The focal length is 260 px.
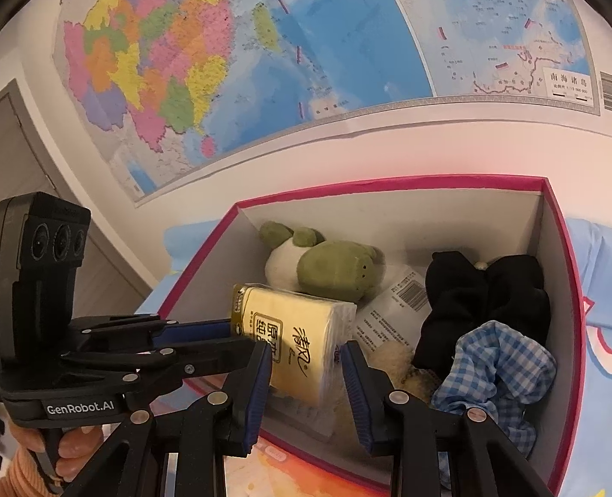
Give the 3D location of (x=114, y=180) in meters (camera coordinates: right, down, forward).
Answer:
(-0.573, -0.226, 0.625)

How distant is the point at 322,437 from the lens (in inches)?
6.04

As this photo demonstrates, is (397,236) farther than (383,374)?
Yes

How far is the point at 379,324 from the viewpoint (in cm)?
19.1

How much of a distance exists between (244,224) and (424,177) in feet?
0.635

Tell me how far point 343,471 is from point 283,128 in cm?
27.5

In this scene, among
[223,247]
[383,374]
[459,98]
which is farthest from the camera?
[223,247]

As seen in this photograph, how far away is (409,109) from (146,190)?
577 mm

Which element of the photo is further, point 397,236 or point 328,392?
point 397,236

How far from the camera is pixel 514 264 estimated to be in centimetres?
13.3

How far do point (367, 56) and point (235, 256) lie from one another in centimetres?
22.8

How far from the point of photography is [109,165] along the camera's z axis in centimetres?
56.5

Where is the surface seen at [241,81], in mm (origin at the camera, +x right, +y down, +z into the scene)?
(-62, -168, 219)

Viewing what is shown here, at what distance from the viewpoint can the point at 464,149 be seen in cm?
16.5

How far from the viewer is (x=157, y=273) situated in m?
1.209

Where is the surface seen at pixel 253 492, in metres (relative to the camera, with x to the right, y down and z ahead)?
(-0.029, 0.131, 0.095)

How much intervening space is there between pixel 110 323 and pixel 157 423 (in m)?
0.118

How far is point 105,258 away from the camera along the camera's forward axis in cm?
112.5

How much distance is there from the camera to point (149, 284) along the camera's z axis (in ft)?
4.326

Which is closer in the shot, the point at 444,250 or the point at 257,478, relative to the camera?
the point at 257,478

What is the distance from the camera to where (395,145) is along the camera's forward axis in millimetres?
198

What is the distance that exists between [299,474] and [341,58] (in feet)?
0.900

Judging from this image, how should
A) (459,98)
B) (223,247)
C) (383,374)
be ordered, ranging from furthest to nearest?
1. (223,247)
2. (459,98)
3. (383,374)
